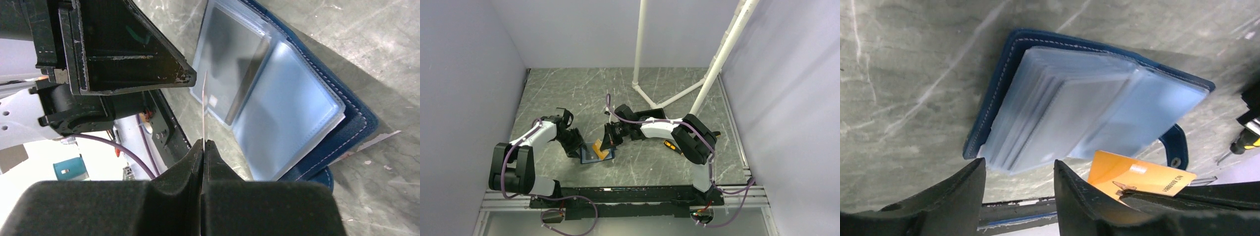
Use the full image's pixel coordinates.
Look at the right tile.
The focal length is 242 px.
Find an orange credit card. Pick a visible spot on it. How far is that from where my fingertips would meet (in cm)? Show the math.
Where the fingertips would meet: pixel (1019, 163), depth ≈ 14.9 cm
Orange credit card: pixel (1139, 173), depth ≈ 14.7 cm
Ahead = object depth - fingertip depth = 14.7 - 14.9 = -0.2 cm
Right of the fingertips ≈ 7.4 cm
Down from the fingertips ≈ 0.6 cm
Distance = √(ahead² + right² + down²) = √((-0.2)² + 7.4² + 0.6²) = 7.4 cm
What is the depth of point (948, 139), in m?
0.157
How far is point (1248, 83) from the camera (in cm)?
23.2
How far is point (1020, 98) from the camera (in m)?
0.121
